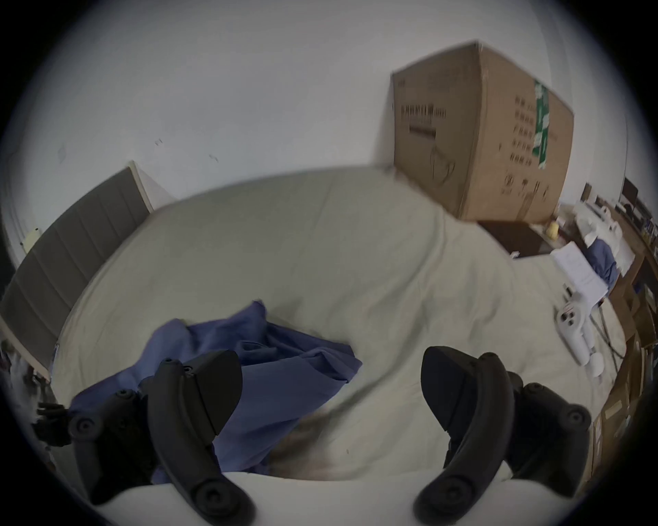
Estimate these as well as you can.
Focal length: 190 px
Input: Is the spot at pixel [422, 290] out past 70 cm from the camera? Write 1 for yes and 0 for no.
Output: 0
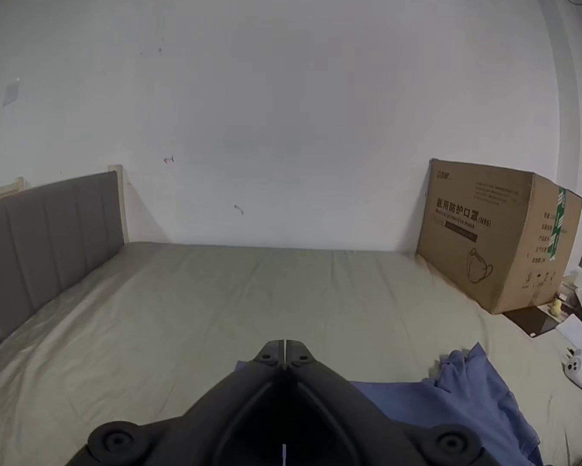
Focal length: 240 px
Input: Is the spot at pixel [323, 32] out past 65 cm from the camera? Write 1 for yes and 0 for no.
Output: 1
